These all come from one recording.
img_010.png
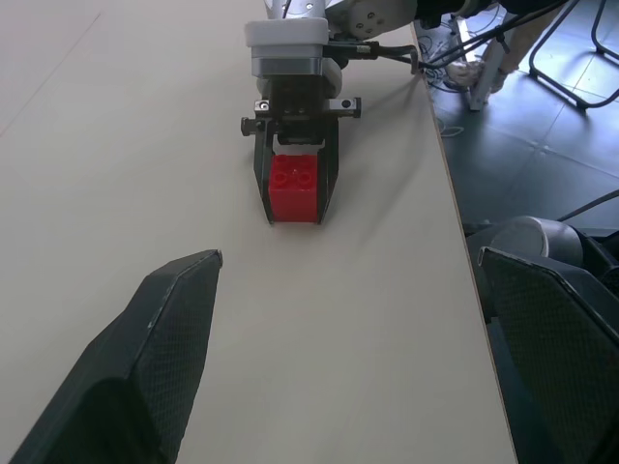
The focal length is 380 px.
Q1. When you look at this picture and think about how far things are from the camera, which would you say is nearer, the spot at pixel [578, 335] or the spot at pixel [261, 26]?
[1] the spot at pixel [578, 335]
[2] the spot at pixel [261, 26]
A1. [1] the spot at pixel [578, 335]

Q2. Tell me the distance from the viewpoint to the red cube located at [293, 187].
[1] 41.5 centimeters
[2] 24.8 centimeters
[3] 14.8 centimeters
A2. [2] 24.8 centimeters

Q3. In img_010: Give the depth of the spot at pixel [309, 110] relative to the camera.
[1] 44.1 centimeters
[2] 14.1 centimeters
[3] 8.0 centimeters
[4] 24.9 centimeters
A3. [4] 24.9 centimeters

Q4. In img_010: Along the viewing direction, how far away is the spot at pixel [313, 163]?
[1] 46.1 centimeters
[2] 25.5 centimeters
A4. [2] 25.5 centimeters

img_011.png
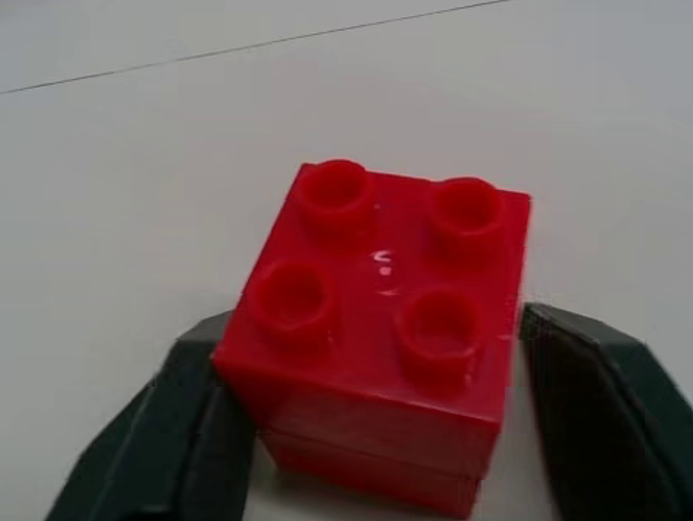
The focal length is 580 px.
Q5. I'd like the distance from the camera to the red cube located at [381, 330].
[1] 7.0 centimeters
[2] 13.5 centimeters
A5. [1] 7.0 centimeters

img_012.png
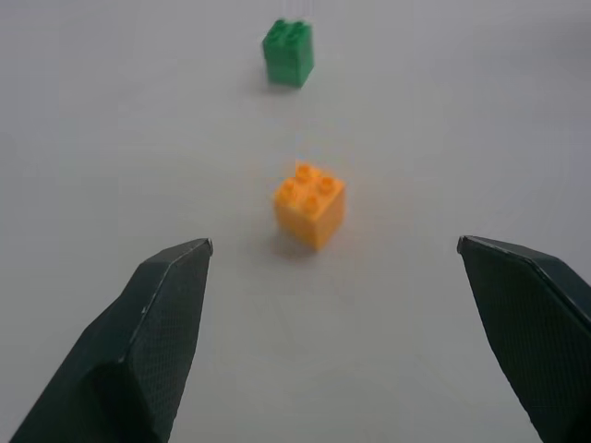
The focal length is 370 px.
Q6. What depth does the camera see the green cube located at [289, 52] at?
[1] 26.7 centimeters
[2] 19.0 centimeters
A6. [1] 26.7 centimeters

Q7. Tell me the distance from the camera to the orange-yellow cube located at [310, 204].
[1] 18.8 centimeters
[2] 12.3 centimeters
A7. [1] 18.8 centimeters

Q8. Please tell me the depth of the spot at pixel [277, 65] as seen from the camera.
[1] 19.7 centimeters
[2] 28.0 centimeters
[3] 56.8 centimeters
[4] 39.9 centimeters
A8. [2] 28.0 centimeters

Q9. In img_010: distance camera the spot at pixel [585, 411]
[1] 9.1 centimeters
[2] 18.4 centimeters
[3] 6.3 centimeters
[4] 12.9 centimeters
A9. [3] 6.3 centimeters

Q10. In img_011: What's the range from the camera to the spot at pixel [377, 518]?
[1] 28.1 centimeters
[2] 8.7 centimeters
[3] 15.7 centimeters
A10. [2] 8.7 centimeters

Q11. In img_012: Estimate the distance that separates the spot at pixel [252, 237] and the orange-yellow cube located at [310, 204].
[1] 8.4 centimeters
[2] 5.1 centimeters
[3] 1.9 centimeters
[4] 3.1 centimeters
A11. [2] 5.1 centimeters

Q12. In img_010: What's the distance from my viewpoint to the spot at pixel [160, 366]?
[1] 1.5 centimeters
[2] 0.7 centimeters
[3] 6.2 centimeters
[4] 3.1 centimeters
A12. [3] 6.2 centimeters

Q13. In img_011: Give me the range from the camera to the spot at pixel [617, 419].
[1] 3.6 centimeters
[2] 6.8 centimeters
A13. [2] 6.8 centimeters

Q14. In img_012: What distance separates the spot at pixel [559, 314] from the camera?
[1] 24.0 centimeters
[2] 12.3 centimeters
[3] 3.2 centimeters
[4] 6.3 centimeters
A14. [4] 6.3 centimeters

